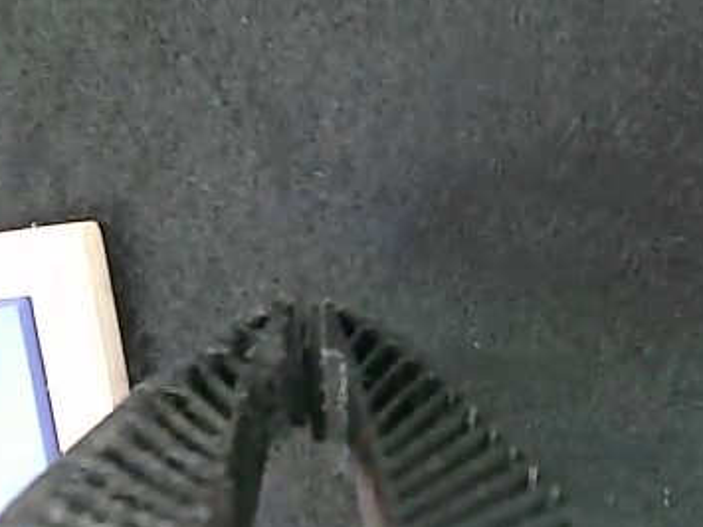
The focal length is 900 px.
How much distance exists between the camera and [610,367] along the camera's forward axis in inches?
5.81

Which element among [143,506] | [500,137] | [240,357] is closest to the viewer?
[143,506]

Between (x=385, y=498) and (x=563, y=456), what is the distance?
0.208ft

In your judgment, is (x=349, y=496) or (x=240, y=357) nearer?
(x=240, y=357)

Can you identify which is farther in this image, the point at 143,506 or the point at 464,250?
the point at 464,250

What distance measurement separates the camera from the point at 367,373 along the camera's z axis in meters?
0.12

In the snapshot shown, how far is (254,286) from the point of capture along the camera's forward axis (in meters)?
0.15

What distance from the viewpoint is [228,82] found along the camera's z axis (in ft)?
0.48

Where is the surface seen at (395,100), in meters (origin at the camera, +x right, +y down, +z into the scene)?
(0.007, -0.027, 0.144)

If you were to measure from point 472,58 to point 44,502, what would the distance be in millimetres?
91

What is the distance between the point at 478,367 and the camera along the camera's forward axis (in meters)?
0.15

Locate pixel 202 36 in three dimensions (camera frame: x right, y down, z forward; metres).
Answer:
(-0.024, -0.037, 0.146)

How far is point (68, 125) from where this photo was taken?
14.9cm

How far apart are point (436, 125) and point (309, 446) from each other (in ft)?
0.19

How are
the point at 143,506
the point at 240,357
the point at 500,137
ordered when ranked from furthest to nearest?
the point at 500,137, the point at 240,357, the point at 143,506

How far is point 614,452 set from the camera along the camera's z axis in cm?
15.0

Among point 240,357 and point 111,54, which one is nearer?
point 240,357

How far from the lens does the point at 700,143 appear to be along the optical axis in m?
0.14

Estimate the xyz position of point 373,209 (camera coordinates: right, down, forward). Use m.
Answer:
(0.004, -0.009, 0.147)

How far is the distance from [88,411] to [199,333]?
21 millimetres

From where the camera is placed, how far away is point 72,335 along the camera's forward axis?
14.6 cm

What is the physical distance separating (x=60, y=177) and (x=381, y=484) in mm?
83

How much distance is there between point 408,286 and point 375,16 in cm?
4.4
